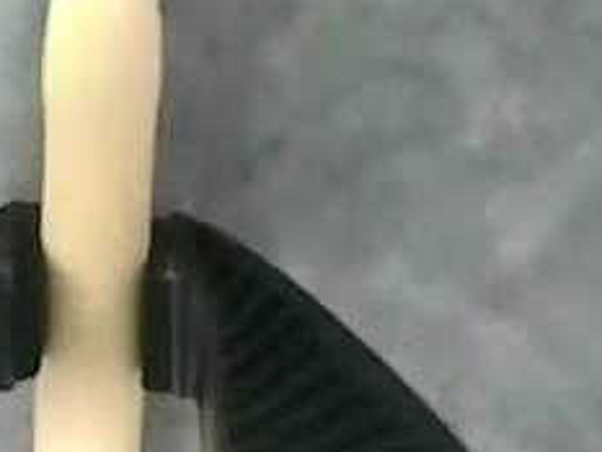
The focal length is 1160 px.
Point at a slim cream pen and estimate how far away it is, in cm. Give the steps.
Position in the image: (102, 58)
Edge pixels: (43, 273), (144, 277)
Size in pixels = √((144 − 43)² + (277 − 273)²) = 101 px
Actual size ≈ 1.0 cm
Distance = focal length × actual size ÷ size in pixels = 1160 × 1.0 ÷ 101 = 11.5 cm
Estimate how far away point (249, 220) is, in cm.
12.7
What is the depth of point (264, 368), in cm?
10.4
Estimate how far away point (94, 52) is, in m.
0.11
